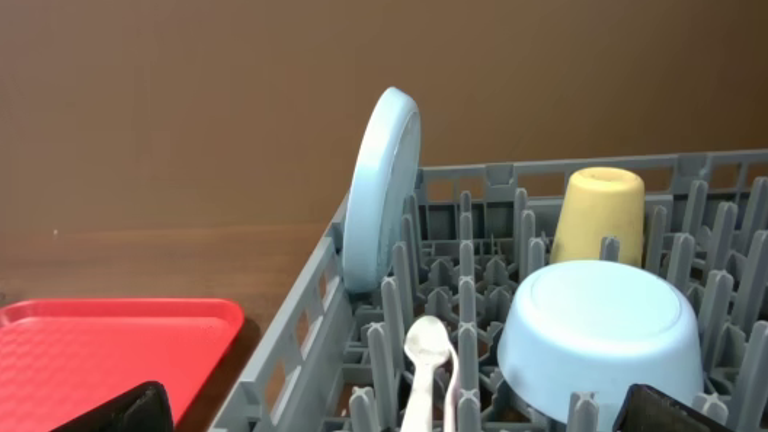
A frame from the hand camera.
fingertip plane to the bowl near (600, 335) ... 133 millimeters
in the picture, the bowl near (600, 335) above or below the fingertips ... Above
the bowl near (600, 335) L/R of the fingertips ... Right
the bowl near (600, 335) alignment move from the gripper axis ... 107 millimeters right, 81 millimeters down
